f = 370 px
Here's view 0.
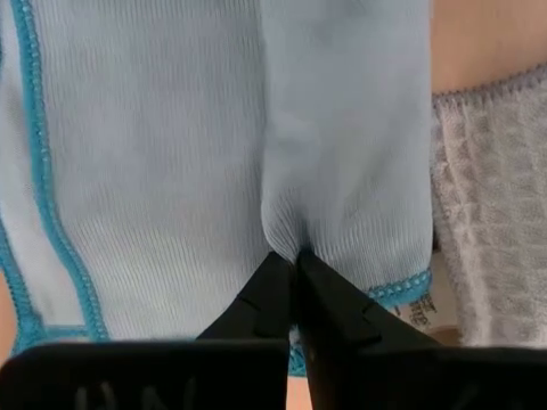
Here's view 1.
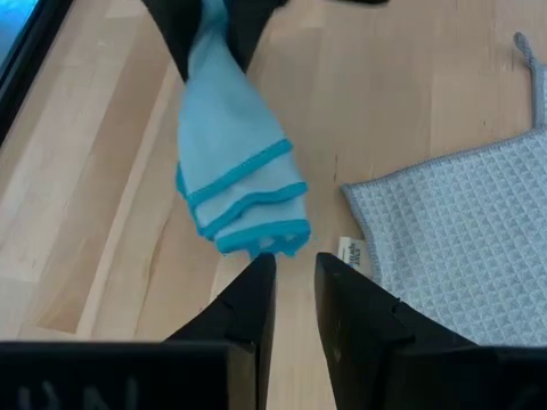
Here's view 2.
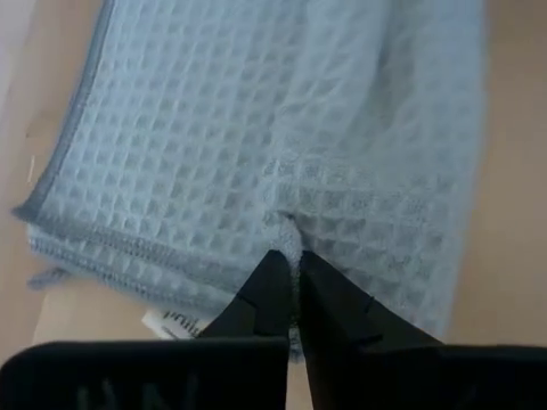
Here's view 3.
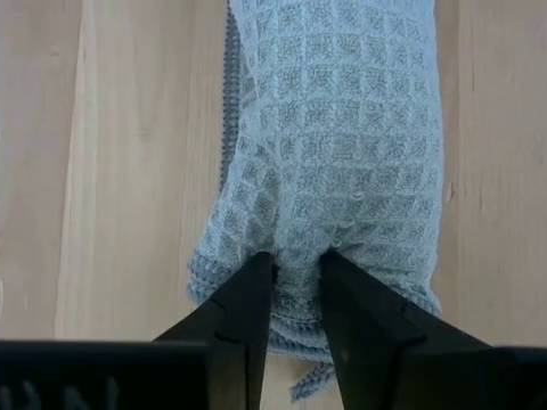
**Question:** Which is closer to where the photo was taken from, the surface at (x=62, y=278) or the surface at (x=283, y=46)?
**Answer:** The surface at (x=283, y=46).

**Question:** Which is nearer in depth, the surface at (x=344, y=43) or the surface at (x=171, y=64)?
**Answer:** The surface at (x=344, y=43).

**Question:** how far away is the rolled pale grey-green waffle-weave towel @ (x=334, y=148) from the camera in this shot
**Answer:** 0.093 m.

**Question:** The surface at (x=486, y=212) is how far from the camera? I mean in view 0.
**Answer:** 0.109 m.

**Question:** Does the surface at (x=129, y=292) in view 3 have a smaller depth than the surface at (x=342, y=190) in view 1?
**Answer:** Yes.

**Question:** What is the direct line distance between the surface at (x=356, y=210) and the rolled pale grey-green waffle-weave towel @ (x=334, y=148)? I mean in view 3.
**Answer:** 0.017 m.

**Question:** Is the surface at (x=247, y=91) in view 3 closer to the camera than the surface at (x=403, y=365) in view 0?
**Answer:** No.

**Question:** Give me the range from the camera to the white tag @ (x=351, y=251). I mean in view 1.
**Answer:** 0.246 m.

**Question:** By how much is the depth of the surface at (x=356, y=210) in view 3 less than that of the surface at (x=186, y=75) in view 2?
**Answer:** 0.049 m.

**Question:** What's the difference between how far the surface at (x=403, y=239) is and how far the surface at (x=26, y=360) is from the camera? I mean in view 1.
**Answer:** 0.208 m.

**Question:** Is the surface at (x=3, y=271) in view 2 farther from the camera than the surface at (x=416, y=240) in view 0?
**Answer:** Yes.

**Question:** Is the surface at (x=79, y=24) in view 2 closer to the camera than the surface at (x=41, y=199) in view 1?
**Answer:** Yes.

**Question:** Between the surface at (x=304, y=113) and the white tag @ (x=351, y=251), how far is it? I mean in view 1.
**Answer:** 0.118 m.

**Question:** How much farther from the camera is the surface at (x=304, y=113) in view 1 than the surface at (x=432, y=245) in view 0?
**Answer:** 0.184 m.

